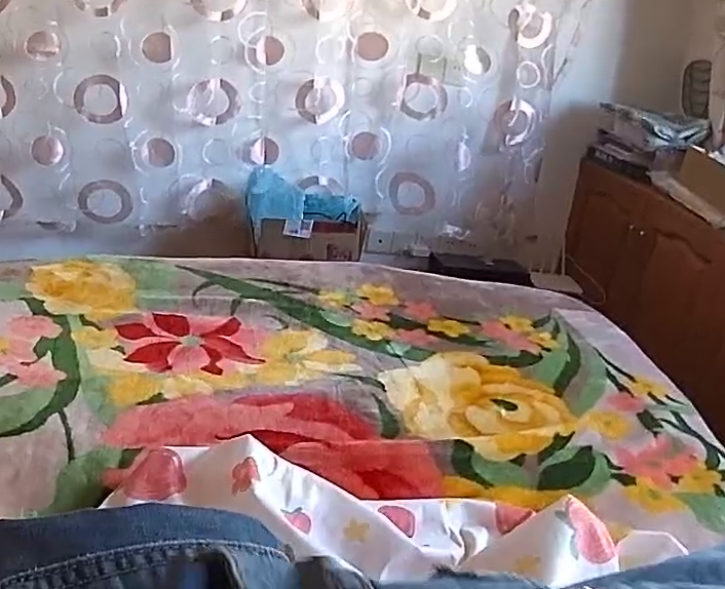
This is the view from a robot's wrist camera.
What is the distance between the camera and the circle-patterned sheer curtain at pixel [202, 10]? -> approximately 1.56 metres
What is the distance between the camera and point [40, 231]? -> approximately 1.66 metres
What is the distance between the camera and point [617, 517]? -> approximately 0.72 metres
What is the distance between the camera and point [273, 39]? -> approximately 1.66 metres
What is the distance between the camera and point [399, 56]? -> approximately 1.76 metres
